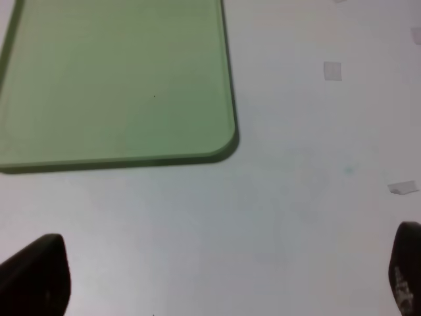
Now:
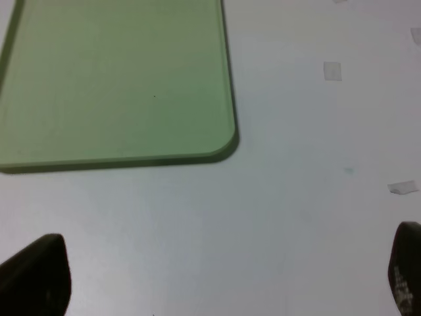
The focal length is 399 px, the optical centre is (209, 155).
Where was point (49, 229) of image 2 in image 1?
[48, 230]
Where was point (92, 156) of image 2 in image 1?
[92, 156]
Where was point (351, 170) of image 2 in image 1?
[351, 170]
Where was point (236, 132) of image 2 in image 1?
[236, 132]
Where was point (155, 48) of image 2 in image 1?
[155, 48]
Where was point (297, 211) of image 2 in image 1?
[297, 211]
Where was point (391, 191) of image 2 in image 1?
[391, 191]
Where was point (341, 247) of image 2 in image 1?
[341, 247]
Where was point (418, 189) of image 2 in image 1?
[418, 190]
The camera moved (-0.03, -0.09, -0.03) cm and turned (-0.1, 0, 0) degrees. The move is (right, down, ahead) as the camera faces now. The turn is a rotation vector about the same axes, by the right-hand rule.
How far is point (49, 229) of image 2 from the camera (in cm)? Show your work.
Same point in image 1: (48, 230)
Lens distortion: small
Without the rotation = (48, 230) rotated by (0.1, 0, 0) degrees = (48, 229)
Shift in x = 48 − 49 = -1 px, too small to triangulate
Estimated depth ≈ 37.8 cm
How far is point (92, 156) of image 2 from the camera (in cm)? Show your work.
Same point in image 1: (92, 156)
Lens distortion: small
Without the rotation = (92, 156) rotated by (0.1, 0, 0) degrees = (92, 155)
Shift in y = 155 − 156 = -1 px, too small to triangulate
Estimated depth ≈ 41.6 cm
